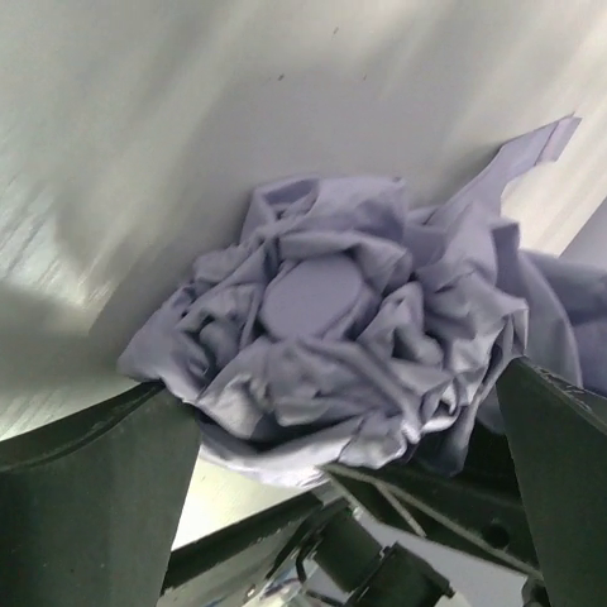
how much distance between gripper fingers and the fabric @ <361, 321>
About 2.8 centimeters straight-line.
